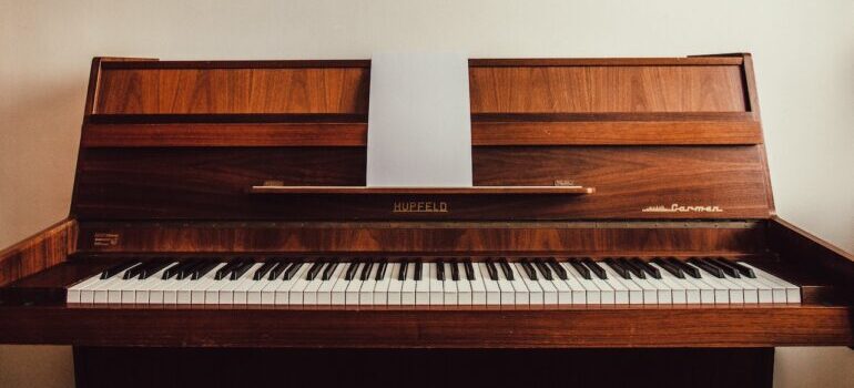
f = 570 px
Would the white sheet of paper go between two walls 10 cm apart? (Y/N)
Answer: N
Could you tell me how far apart the hupfeld gold lettering seen at [419, 206] and the white piano key seen at [779, 283] really are? (Unit: centimeters)
Answer: 65.4 cm
Quick question, how long is the hupfeld gold lettering? (Unit: centimeters)
Answer: 11.5 cm
Before I go further, how long is the piano keyboard? (Unit: centimeters)
Answer: 124.7 cm
